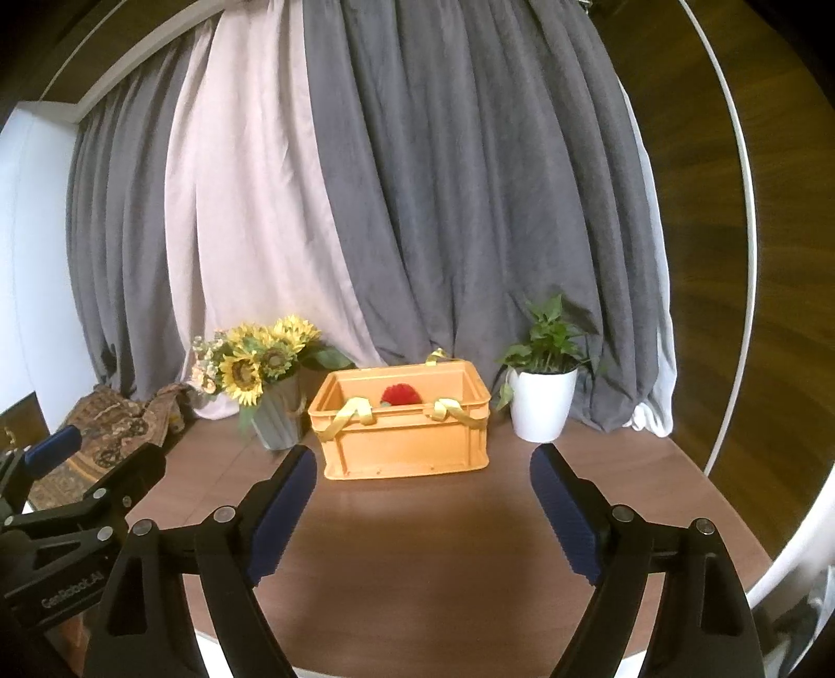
**Question:** If the potted plant at pixel 543,365 gets towed away from the middle of the image, which side goes first, left or right?
Options: right | left
**Answer:** right

**Question:** Which side of the potted plant at pixel 543,365 would you tap to send it away from the middle of the picture, right or left?
Options: left | right
**Answer:** left

